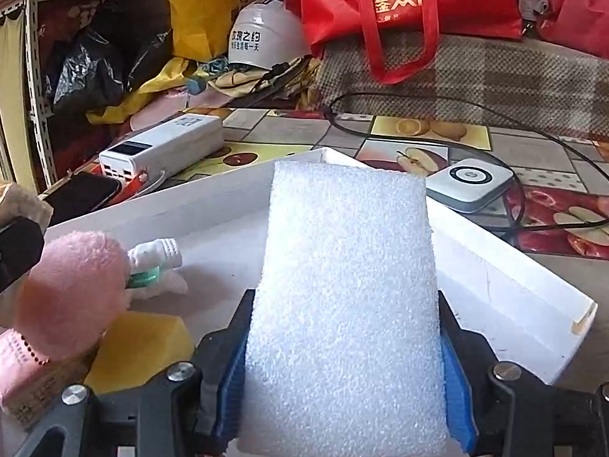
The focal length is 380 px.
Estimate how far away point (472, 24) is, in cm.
54.8
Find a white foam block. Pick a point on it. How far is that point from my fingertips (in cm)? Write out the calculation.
Where the fingertips would meet: at (345, 306), depth ≈ 12.9 cm
White foam block: at (347, 307), depth ≈ 10.0 cm
Ahead = object depth - fingertip depth = 10.0 - 12.9 = -2.9 cm
Right of the fingertips ≈ 0.0 cm
Down from the fingertips ≈ -0.8 cm
Straight-line distance = √(ahead² + right² + down²) = √((-2.9)² + 0.0² + (-0.8)²) = 3.0 cm
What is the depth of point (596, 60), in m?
0.483
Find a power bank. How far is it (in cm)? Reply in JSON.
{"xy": [162, 147], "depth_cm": 35.9}
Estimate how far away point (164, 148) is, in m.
0.360
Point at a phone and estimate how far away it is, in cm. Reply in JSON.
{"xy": [82, 193], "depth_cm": 29.2}
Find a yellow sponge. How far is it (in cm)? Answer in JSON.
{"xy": [138, 350], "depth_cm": 14.1}
